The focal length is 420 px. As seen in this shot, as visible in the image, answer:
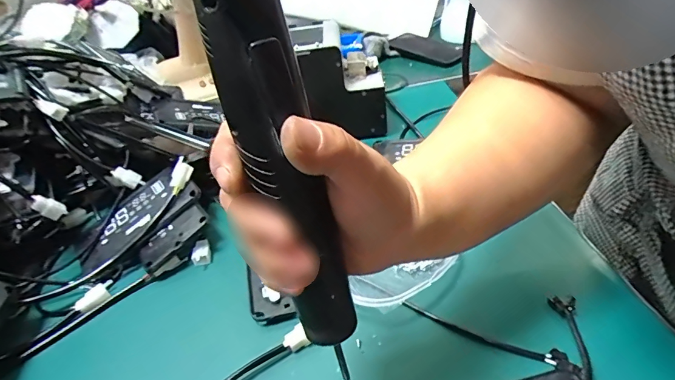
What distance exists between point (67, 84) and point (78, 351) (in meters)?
0.41

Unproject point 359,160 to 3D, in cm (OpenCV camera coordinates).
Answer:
(1.0, -1.3, 19.0)

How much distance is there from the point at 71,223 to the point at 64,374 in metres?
0.22

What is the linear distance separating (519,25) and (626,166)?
0.751 feet

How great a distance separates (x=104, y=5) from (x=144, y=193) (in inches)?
22.91

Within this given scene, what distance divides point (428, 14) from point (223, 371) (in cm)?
182.1

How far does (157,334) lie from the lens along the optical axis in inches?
17.32

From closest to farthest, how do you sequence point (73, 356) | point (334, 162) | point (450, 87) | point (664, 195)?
1. point (334, 162)
2. point (664, 195)
3. point (73, 356)
4. point (450, 87)

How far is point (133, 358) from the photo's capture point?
1.411 feet

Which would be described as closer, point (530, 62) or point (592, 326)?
point (530, 62)

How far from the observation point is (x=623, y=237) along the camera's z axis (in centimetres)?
41.3

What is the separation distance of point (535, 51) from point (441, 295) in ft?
0.75

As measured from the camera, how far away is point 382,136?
0.65 m

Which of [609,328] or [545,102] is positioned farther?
[609,328]

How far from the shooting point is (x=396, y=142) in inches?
23.60

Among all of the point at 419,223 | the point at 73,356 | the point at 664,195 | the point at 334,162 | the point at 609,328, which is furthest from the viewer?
the point at 73,356

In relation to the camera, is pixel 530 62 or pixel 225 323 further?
pixel 225 323

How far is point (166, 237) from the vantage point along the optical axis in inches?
18.76

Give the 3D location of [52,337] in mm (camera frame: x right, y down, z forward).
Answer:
(-279, 145, 416)

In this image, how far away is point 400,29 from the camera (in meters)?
1.82

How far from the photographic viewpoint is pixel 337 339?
246 mm

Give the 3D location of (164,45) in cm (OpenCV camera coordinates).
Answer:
(-41.1, -34.4, 100.7)

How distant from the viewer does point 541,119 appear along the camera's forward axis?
0.944 feet
